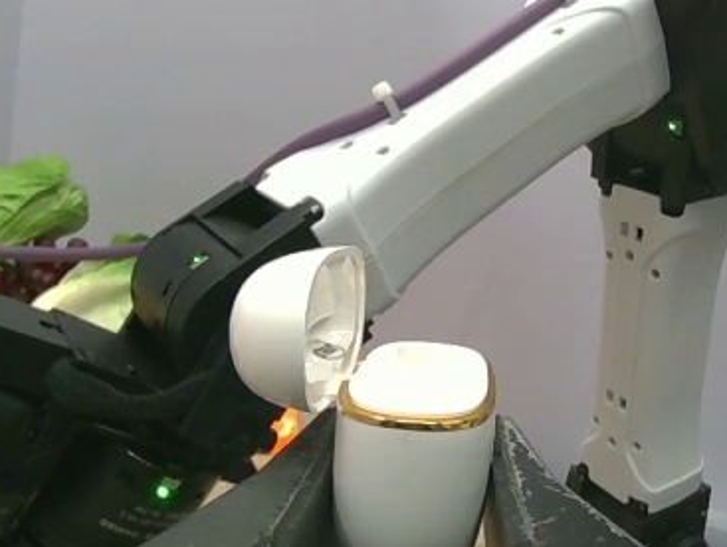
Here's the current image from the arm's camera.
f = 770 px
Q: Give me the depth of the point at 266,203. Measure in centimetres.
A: about 29.6 centimetres
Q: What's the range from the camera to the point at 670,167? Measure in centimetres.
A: about 36.3 centimetres
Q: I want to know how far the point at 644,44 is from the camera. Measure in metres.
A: about 0.324 metres
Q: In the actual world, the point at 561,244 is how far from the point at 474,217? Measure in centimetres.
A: about 47.8 centimetres
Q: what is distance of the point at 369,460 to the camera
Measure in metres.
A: about 0.103 metres
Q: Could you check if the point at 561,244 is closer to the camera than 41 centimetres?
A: no
